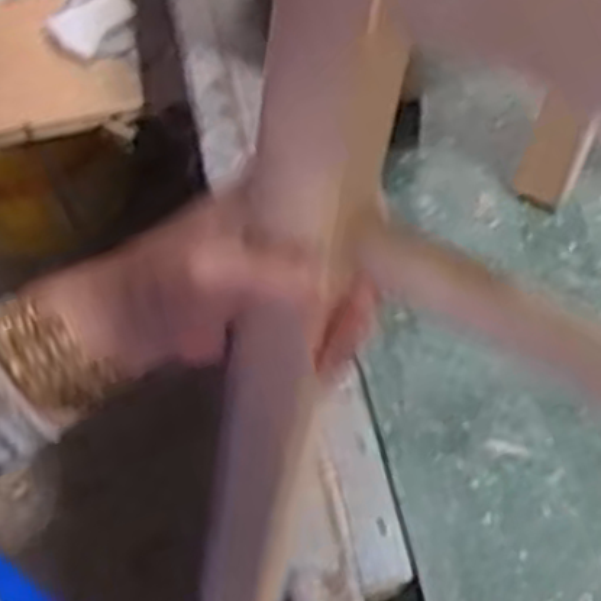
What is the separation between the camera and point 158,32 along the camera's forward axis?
3.877ft

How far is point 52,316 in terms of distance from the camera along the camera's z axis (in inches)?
17.44

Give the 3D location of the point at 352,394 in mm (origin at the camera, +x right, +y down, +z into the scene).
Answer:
(39, 69, 795)

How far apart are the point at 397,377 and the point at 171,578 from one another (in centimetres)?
86.6

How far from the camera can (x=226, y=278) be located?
0.380m

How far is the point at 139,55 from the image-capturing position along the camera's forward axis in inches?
46.14

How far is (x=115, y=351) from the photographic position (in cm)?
44.0

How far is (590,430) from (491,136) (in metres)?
0.281

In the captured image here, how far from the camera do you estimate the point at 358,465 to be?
77.1 centimetres

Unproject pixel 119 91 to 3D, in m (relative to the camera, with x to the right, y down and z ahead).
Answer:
(-0.194, -0.225, 1.146)

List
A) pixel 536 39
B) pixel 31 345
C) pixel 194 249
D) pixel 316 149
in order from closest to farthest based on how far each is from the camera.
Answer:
1. pixel 536 39
2. pixel 316 149
3. pixel 194 249
4. pixel 31 345

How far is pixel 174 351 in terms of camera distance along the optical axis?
0.440m

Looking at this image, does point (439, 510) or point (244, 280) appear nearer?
point (244, 280)

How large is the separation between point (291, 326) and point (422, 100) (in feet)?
1.951

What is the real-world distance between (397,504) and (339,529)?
4.3 cm

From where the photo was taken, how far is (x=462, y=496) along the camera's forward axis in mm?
744

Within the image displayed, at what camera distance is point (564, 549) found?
2.342ft

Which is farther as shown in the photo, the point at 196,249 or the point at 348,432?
the point at 348,432

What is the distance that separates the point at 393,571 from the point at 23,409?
36.1 centimetres

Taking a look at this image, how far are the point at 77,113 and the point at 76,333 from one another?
741 mm

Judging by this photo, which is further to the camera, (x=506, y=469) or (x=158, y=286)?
(x=506, y=469)

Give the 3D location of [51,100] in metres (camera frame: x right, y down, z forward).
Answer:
(-0.264, -0.214, 1.142)

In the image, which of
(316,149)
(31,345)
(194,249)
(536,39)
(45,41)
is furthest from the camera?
(45,41)
